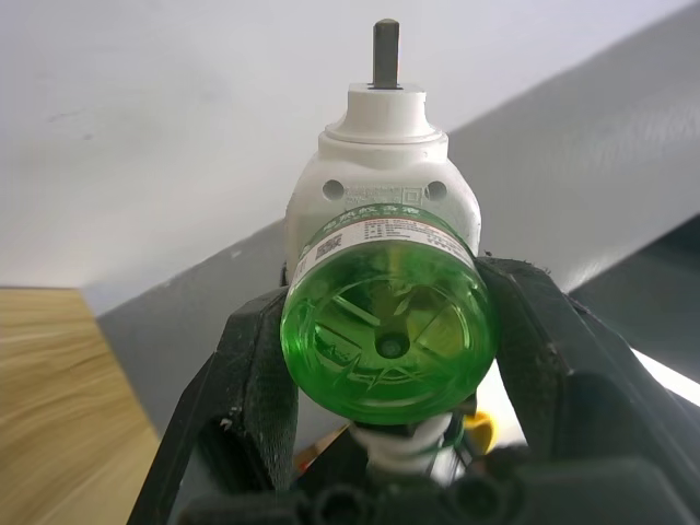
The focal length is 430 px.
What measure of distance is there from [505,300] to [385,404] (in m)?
0.032

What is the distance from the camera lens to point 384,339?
8.6cm

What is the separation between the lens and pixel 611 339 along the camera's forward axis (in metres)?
0.064

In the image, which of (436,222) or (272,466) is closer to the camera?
(272,466)

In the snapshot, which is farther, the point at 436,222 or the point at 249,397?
the point at 436,222

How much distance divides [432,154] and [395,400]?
5.8 cm

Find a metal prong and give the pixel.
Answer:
[384,51]

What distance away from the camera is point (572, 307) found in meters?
0.070

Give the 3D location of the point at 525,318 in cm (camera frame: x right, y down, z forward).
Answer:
(2.9, 0.9, 7.1)

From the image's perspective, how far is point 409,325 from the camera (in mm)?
85

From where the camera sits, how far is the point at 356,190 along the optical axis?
103mm

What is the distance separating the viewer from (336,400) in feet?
0.282

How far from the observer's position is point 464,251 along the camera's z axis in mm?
86

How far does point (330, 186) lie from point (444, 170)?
28 millimetres

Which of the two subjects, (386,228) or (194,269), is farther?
(194,269)

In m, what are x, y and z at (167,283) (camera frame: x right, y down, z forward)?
(-0.268, 0.029, 0.626)

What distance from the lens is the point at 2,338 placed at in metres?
0.341

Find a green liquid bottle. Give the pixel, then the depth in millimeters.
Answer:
[384,328], 85 millimeters
